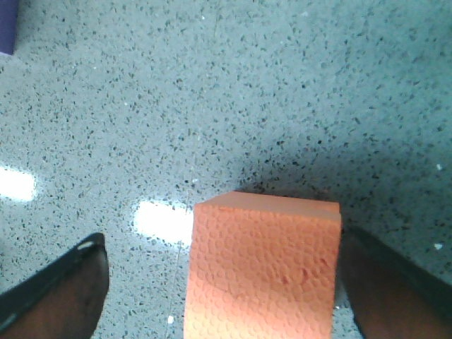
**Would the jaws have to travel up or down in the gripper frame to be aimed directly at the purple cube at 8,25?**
Go up.

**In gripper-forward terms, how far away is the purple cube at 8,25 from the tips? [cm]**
14.4 centimetres more.

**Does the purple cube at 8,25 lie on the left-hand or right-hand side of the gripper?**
The purple cube at 8,25? left.

